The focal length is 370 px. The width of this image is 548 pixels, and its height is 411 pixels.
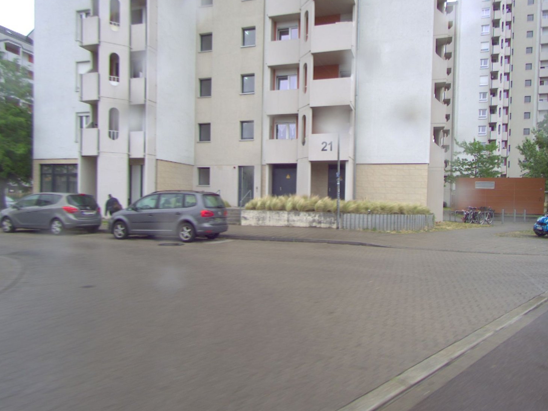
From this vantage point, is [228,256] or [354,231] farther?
[354,231]

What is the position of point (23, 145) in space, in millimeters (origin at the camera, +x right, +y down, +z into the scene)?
(-13666, -3152, 21049)

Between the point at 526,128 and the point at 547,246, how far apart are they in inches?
2371

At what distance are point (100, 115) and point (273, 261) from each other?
48.2 feet

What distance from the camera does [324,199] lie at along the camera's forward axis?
17.5 m

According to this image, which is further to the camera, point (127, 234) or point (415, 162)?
point (415, 162)

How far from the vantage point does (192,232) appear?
39.6 feet

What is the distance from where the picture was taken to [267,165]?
2115cm

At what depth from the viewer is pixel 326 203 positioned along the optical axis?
55.7 ft

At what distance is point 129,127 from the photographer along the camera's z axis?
20.6 metres

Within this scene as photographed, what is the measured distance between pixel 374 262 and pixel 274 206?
9.74 metres

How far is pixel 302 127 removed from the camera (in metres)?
19.8

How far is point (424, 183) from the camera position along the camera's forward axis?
18.9 metres

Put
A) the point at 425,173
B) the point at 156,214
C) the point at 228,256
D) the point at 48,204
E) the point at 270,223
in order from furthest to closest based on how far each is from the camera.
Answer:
the point at 425,173, the point at 270,223, the point at 48,204, the point at 156,214, the point at 228,256

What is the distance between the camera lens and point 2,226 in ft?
50.1

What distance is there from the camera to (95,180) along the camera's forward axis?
20067mm

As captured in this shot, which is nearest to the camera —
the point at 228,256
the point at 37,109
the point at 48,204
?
the point at 228,256

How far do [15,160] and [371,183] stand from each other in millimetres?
20337

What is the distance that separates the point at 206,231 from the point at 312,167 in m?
10.2

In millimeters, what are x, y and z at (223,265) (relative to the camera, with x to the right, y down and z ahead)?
(-1063, 1212, 7932)

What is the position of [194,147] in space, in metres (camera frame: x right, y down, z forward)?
(-4.87, -3.42, 23.17)

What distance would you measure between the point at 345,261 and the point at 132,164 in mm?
15624
